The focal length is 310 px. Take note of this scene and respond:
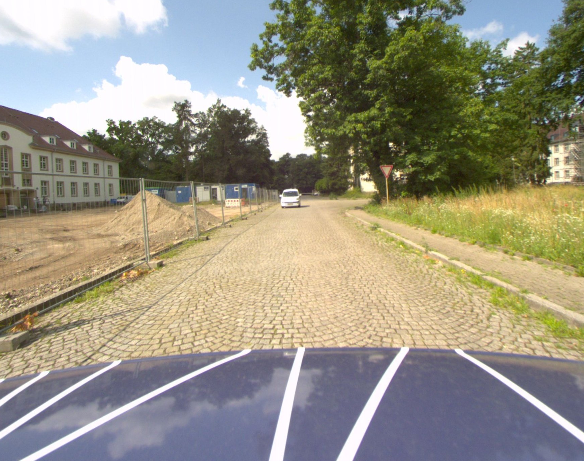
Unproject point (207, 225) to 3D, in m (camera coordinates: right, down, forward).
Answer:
(-4.40, -0.34, 16.39)

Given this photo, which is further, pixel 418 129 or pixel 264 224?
pixel 418 129

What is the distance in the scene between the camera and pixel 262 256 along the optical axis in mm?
7987

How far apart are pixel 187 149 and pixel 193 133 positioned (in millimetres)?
5766

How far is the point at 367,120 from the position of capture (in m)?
17.4

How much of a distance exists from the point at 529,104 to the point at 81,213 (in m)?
69.3

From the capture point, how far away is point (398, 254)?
7.72 m

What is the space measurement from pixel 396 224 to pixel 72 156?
58224 millimetres

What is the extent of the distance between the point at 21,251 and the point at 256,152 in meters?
62.8

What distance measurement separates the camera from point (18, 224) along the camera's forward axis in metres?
27.8

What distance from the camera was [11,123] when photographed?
134 ft

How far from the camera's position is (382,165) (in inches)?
747

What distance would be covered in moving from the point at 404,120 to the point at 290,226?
12011 mm

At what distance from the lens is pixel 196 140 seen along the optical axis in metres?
68.8

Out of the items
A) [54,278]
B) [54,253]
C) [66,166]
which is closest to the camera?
[54,278]

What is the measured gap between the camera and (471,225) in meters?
8.76

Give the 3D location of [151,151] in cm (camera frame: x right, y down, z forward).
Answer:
(-3582, -2050, 7814)

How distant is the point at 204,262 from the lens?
25.5 ft

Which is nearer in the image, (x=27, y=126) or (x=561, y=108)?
(x=561, y=108)

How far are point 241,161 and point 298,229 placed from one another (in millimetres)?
60303

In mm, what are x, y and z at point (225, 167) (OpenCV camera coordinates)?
(-14722, -14214, 67638)

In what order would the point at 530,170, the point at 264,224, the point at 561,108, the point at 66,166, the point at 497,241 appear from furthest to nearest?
the point at 66,166
the point at 530,170
the point at 561,108
the point at 264,224
the point at 497,241

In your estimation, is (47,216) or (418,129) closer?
(418,129)
